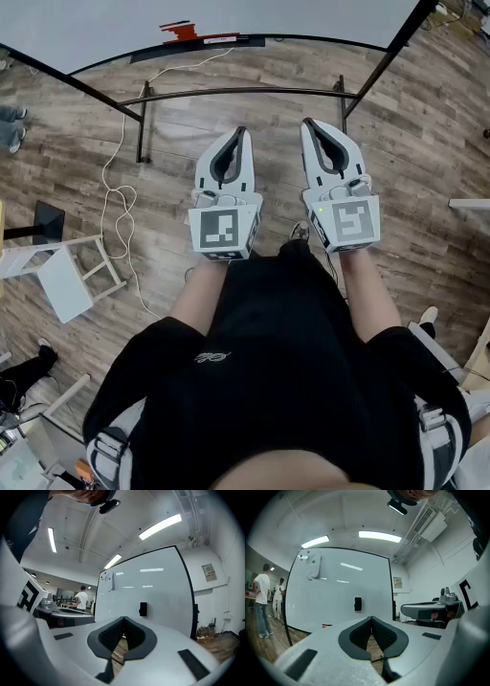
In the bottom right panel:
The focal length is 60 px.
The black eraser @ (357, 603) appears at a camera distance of 475 mm.
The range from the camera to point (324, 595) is 424 mm.
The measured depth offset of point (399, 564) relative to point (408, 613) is 2949 mm.
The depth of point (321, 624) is 363 mm.
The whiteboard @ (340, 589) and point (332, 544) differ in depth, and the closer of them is the whiteboard @ (340, 589).
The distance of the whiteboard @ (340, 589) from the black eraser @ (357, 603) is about 195 mm.
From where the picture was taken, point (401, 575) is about 2942 mm away.
